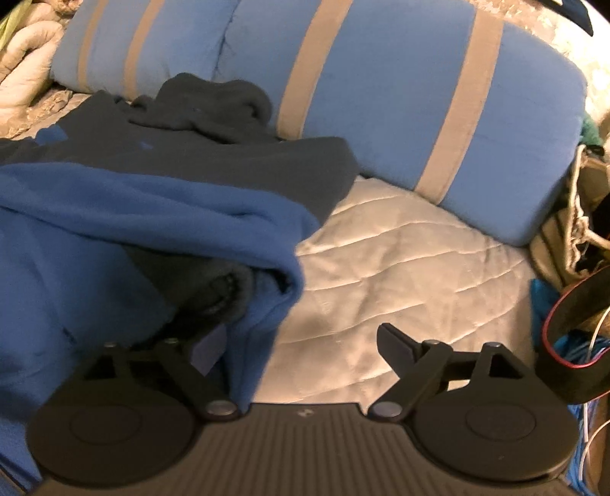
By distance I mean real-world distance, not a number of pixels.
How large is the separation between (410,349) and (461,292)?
19.1 centimetres

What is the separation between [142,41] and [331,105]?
0.413 metres

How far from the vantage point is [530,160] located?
26.4 cm

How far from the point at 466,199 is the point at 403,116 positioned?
0.445 feet

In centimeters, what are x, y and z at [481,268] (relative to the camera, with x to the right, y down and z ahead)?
(20.9, 1.2, 28.9)

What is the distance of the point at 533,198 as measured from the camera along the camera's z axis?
284 millimetres

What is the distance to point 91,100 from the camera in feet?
1.026

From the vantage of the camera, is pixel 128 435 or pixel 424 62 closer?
pixel 128 435

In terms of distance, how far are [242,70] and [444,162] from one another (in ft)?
1.051

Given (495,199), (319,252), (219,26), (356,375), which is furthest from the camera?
(219,26)

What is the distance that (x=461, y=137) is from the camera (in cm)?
29.2

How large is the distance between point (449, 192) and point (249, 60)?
1.133 ft

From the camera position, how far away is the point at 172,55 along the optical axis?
1.201ft

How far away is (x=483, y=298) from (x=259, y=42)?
0.451 metres

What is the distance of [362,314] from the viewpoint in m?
0.219

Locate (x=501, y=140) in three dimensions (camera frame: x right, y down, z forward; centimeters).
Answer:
(24.8, -14.8, 27.1)

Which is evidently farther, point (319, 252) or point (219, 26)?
point (219, 26)

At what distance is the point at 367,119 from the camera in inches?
12.97

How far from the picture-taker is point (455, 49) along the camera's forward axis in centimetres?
24.7

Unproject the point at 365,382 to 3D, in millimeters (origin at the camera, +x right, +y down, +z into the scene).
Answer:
(42, 85, 179)

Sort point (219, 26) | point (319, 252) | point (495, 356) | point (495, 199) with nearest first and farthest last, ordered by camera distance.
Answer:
point (495, 356)
point (319, 252)
point (495, 199)
point (219, 26)

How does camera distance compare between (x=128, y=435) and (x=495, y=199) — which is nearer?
(x=128, y=435)

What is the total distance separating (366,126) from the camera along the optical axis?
33.5 cm
